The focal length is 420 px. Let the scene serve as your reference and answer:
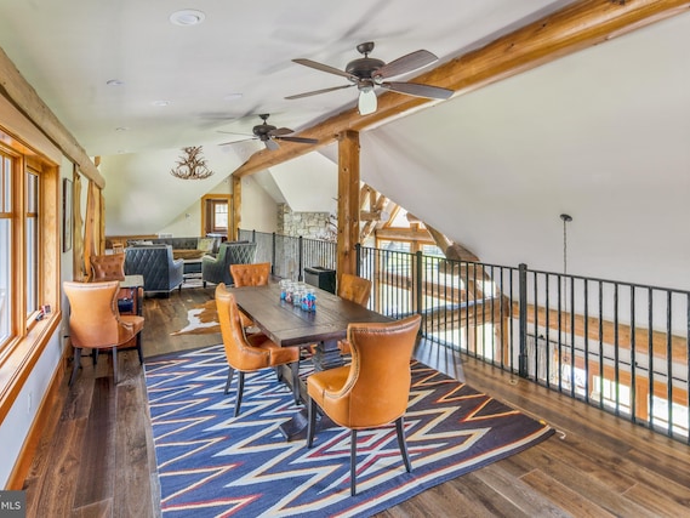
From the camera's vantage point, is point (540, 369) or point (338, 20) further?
point (540, 369)

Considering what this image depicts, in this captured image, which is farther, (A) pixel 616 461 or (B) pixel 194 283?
(B) pixel 194 283

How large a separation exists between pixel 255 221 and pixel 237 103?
946 cm

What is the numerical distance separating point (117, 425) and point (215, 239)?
27.0 feet

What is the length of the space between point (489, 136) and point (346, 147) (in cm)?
192

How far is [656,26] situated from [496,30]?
973 mm

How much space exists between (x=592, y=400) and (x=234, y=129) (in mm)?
5035

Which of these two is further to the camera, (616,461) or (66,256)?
(66,256)

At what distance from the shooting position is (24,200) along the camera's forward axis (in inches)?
124

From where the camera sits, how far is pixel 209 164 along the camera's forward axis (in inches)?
391

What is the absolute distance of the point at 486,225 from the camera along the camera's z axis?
18.8ft

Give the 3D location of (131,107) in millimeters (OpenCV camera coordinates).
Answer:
(-1896, -1345, 3691)

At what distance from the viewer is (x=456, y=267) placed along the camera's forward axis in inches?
292

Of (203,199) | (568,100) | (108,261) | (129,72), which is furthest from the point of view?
(203,199)

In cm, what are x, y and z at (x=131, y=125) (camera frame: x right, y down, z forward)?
(-232, -145, 452)

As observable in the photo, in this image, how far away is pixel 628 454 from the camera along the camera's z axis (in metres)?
2.60

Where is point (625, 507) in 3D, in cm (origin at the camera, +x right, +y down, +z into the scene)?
(138, 122, 214)

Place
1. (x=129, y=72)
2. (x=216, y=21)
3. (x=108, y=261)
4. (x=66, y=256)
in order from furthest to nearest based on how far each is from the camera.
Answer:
(x=108, y=261) > (x=66, y=256) > (x=129, y=72) > (x=216, y=21)

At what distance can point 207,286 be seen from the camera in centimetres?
872

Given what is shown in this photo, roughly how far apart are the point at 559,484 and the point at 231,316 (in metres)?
2.20

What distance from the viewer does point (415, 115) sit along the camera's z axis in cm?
462

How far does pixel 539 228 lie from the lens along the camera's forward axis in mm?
5087

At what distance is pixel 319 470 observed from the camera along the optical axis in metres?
2.45
